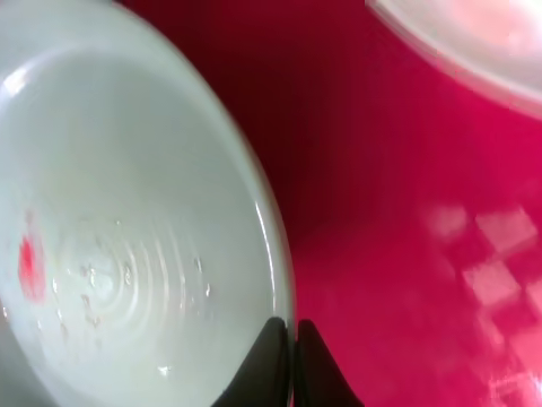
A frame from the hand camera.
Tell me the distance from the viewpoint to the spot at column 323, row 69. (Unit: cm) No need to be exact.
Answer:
Looks like 11 cm.
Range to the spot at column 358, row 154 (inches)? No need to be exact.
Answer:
I'd estimate 4 in.
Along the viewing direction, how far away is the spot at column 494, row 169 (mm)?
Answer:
About 99 mm from the camera.
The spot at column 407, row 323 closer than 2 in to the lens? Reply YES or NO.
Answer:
NO
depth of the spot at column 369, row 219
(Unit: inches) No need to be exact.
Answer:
Approximately 4 in.
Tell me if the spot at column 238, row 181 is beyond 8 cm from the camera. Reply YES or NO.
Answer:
YES
